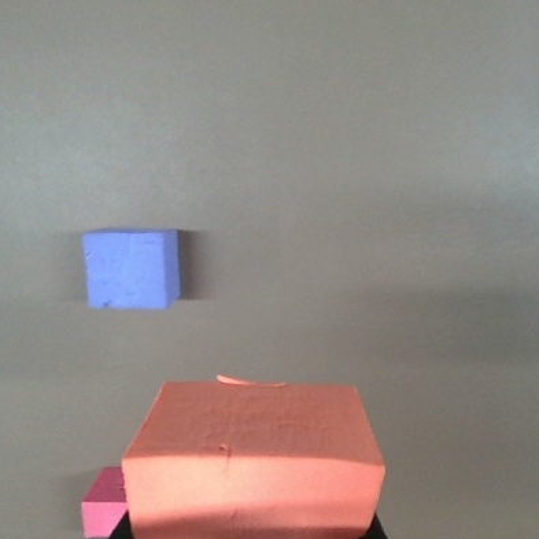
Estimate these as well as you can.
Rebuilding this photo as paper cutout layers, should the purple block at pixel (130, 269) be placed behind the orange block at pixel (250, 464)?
yes
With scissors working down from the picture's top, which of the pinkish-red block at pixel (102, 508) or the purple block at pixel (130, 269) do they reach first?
the purple block
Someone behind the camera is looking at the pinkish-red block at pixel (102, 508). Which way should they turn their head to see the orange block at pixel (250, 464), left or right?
right
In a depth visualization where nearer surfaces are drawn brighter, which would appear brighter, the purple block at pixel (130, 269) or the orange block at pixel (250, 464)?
the orange block
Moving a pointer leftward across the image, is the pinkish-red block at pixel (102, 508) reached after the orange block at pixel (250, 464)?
yes
